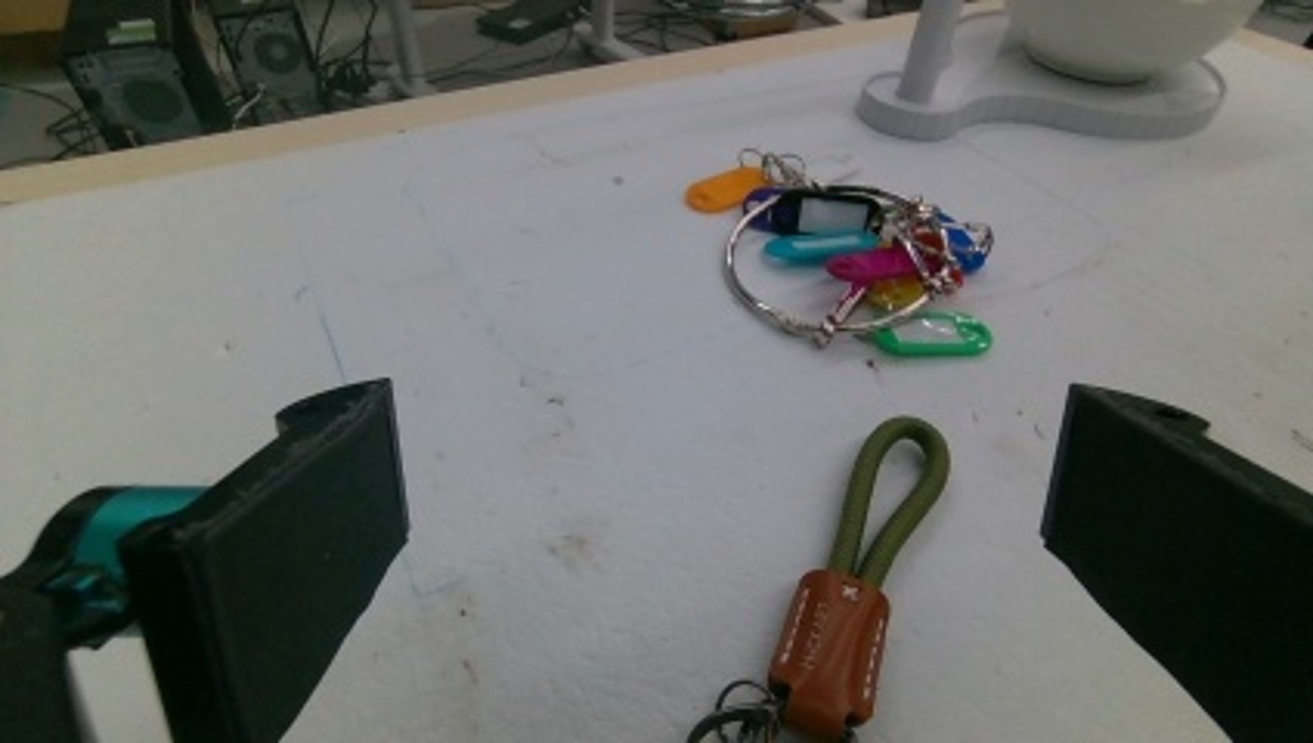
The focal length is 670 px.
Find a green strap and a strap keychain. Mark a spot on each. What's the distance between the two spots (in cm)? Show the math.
Green strap: pixel (899, 428), depth ≈ 21.1 cm
Strap keychain: pixel (812, 701), depth ≈ 14.8 cm
Offset across the image ≈ 6.9 cm
Depth offset = 21.1 - 14.8 = 6.3 cm
Total distance = sqrt(offset across the image^2 + depth offset^2) = sqrt(6.9^2 + 6.3^2) = 9.3 cm
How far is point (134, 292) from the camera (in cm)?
25.1
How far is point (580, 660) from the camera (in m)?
0.16
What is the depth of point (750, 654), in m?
0.17
